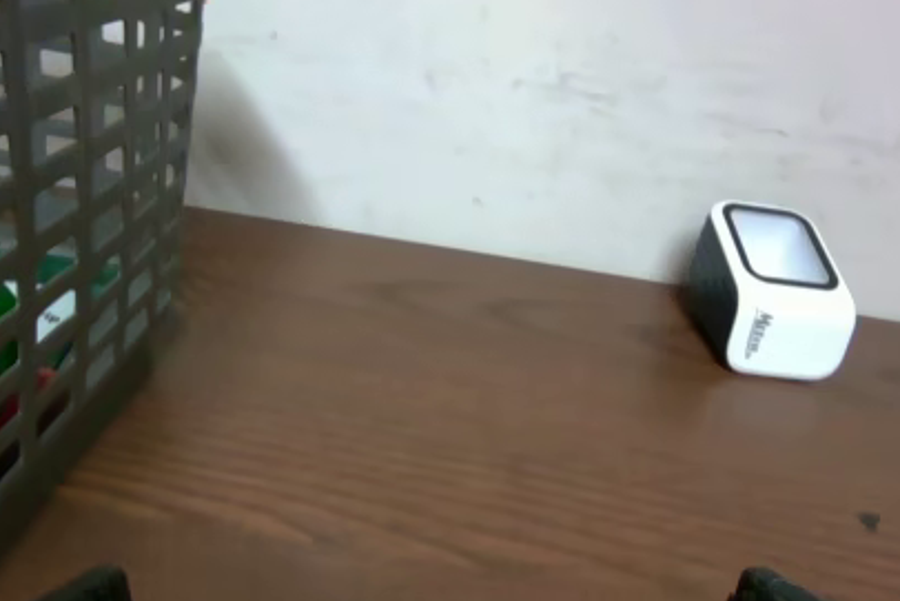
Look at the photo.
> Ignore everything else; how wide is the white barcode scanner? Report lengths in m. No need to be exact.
Approximately 0.12 m.
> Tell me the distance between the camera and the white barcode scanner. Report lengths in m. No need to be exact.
Approximately 0.48 m.
